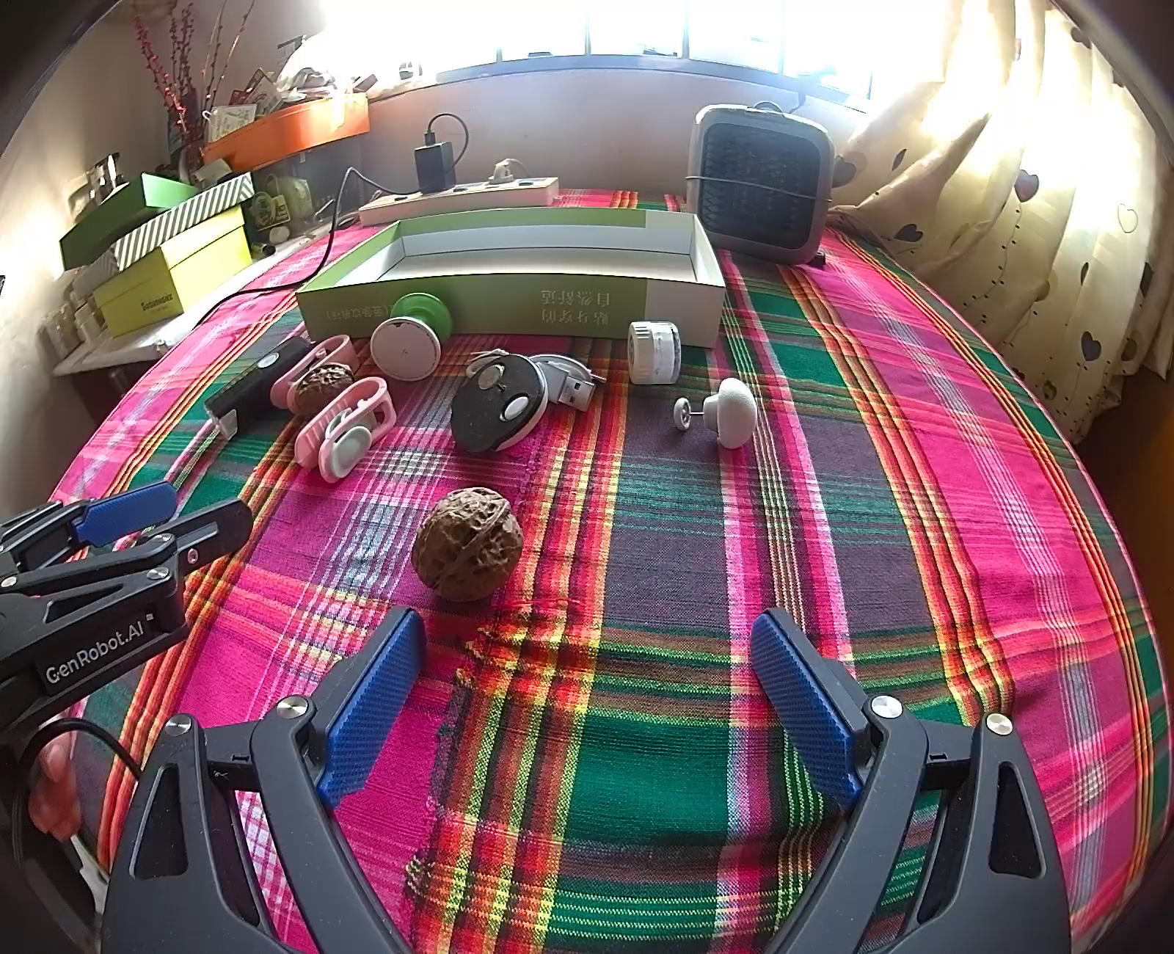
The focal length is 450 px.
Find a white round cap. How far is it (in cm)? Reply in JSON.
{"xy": [655, 351], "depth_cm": 17.3}
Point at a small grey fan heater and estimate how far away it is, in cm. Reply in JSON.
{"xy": [763, 184], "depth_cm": 26.9}
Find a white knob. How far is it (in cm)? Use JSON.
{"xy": [734, 411], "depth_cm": 15.1}
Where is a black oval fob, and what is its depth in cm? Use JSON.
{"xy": [498, 402], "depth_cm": 15.8}
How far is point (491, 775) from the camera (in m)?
0.09
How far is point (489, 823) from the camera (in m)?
0.08
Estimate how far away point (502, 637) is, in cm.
11.7
